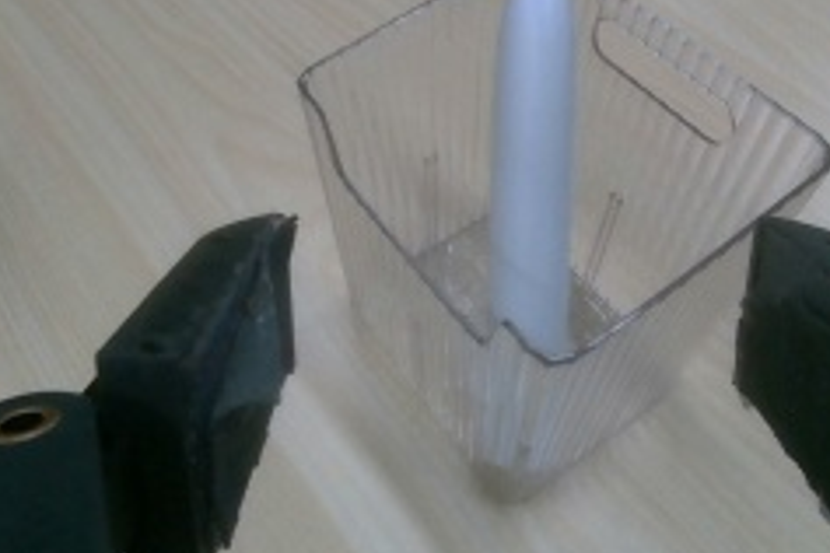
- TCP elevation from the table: 0.153 metres
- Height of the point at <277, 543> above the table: 0.000 metres
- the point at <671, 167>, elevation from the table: 0.079 metres
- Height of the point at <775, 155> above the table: 0.105 metres
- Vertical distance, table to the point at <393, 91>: 0.087 metres
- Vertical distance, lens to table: 0.245 metres
